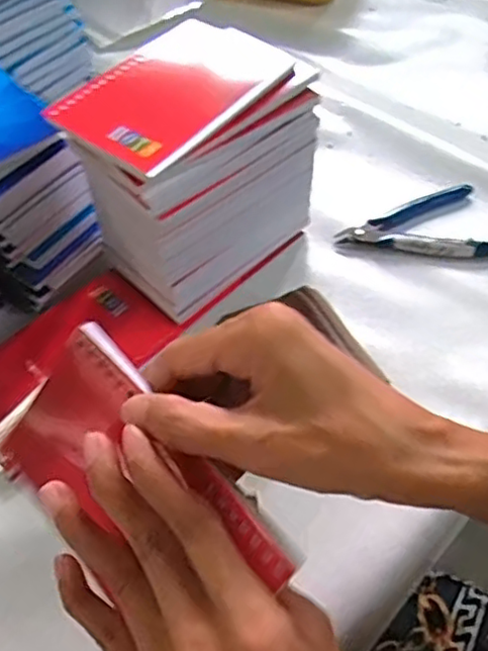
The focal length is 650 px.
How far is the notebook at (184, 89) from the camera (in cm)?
38.2
